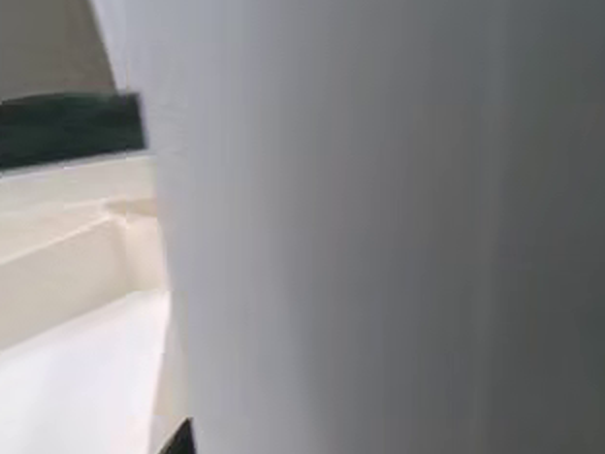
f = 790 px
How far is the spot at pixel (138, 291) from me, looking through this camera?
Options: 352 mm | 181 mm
352 mm
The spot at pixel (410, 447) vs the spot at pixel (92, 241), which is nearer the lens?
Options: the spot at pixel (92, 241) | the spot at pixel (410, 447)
the spot at pixel (410, 447)
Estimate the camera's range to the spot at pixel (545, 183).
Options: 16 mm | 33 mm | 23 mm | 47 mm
47 mm
